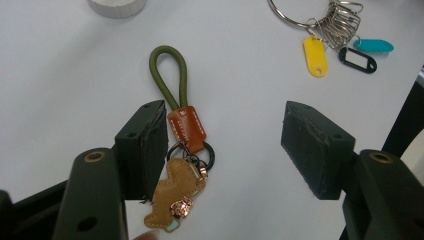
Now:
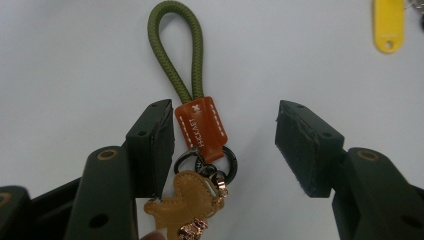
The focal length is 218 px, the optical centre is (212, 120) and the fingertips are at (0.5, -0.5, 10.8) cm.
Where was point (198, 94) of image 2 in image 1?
[184, 104]
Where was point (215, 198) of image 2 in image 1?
[198, 178]
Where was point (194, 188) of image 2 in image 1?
[182, 171]
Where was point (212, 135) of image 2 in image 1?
[194, 133]
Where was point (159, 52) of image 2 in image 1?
[156, 77]
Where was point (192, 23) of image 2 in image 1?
[179, 59]
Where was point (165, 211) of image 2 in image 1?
[159, 191]
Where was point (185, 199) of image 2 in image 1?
[175, 180]
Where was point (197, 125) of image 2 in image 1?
[183, 125]
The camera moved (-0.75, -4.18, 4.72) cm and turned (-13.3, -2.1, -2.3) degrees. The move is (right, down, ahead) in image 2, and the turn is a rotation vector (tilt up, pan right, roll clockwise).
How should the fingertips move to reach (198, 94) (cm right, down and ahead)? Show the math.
In image 1: (184, 104)
Lens distortion: small
With the camera's turn undone = (184, 104) rotated by (13.3, 2.1, 2.3) degrees = (193, 50)
Parallax in y = 50 − 94 = -44 px
Pixels from centre = 50 − 120 = -70 px
Depth = (focal length × move down − pixels from centre × move ahead) / parallax = (218 × (-4.18) − (-70) × 4.72) / (-44) = (-911.24 − (-330.4)) / (-44) = -580.84 / (-44) = 13.2 cm
Right of the camera = (x − centre x) × depth / focal length = (198 − 212) × 13.2 / 218 = -0.8 cm
Down from the camera = (y − centre y) × depth / focal length = (94 − 120) × 13.2 / 218 = -1.6 cm
From the fingertips = (right, down, depth) − fingertips = (-0.8, -1.6, 13.2) − (0.5, -0.5, 10.8) = (-1.3, -1.1, 2.4) cm
Is that point where the fingertips would close? no
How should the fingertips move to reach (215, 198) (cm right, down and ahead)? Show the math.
In image 1: (198, 178)
Lens distortion: small
With the camera's turn undone = (198, 178) rotated by (13.3, 2.1, 2.3) degrees = (205, 126)
Parallax in y = 126 − 198 = -72 px
Pixels from centre = 126 − 120 = 6 px
Depth = (focal length × move down − pixels from centre × move ahead) / parallax = (218 × (-4.18) − 6 × 4.72) / (-72) = (-911.24 − 28.32) / (-72) = -939.56 / (-72) = 13.0 cm
Right of the camera = (x − centre x) × depth / focal length = (215 − 212) × 13.0 / 218 = 0.2 cm
Down from the camera = (y − centre y) × depth / focal length = (198 − 120) × 13.0 / 218 = 4.7 cm
From the fingertips = (right, down, depth) − fingertips = (0.2, 4.7, 13.0) − (0.5, -0.5, 10.8) = (-0.3, 5.2, 2.2) cm
Is that point where the fingertips would close? no
